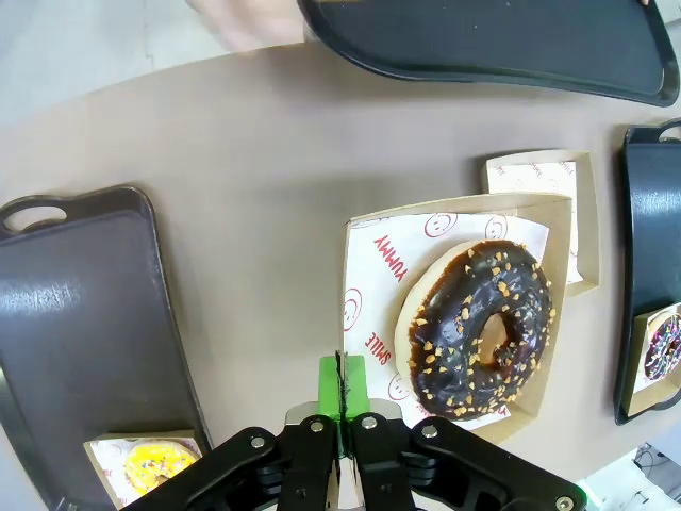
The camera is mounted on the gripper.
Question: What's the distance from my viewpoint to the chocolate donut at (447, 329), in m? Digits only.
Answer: 0.152

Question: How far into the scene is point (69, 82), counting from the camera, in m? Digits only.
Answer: 0.285

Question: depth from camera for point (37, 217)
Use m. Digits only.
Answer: 0.294

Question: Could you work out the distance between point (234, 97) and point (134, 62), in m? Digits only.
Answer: 0.110

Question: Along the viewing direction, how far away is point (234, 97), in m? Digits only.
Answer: 0.308

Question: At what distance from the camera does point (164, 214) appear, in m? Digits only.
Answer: 0.316

